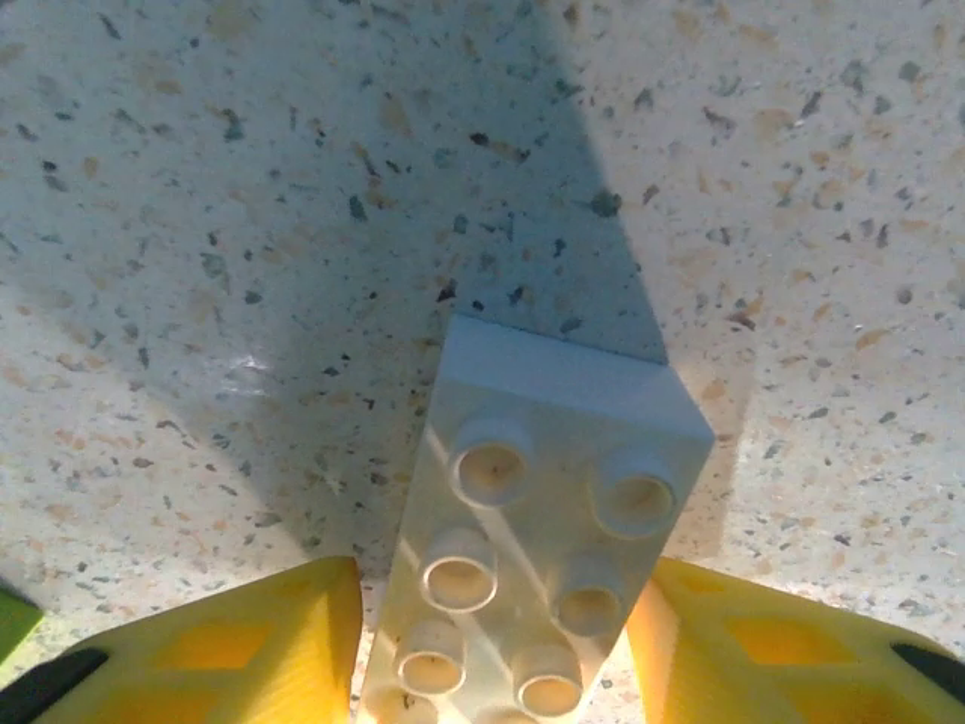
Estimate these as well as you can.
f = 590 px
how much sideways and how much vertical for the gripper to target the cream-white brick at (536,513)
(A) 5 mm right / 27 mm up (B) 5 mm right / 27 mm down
(A)

